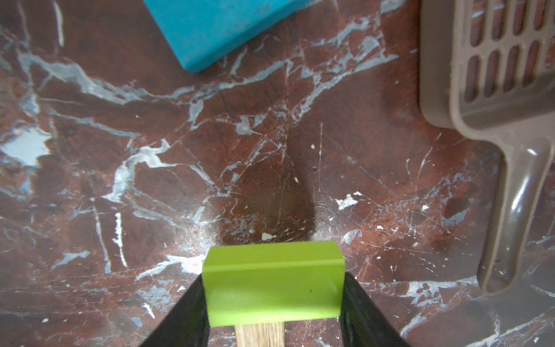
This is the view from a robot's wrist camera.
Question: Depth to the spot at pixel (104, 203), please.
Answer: Maybe 3.9 inches.

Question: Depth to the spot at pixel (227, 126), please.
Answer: Maybe 3.7 inches.

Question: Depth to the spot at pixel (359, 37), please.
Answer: Maybe 3.5 inches.

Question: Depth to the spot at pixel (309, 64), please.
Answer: Maybe 3.5 inches.

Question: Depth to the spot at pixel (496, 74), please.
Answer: Maybe 3.9 inches.

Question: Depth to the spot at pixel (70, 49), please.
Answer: Maybe 3.1 inches.

